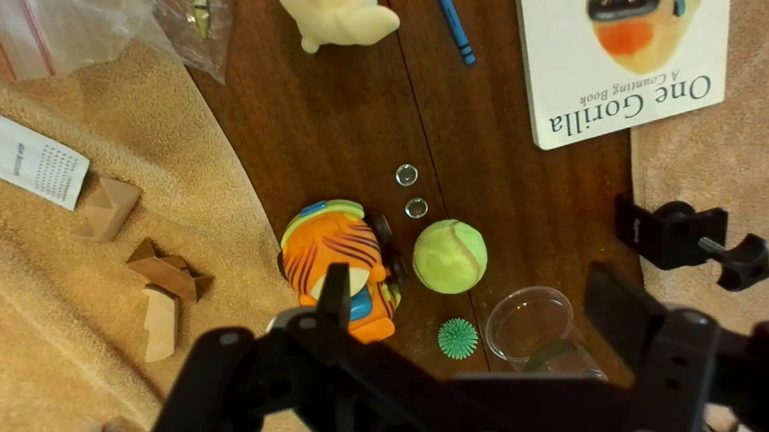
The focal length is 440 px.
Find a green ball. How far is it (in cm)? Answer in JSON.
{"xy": [450, 257], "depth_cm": 34.9}
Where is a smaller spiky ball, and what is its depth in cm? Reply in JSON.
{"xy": [458, 338], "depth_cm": 42.0}
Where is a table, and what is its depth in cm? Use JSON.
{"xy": [511, 198], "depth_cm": 40.1}
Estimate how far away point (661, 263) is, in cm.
37.2
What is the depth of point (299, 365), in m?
0.112
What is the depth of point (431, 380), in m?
0.087
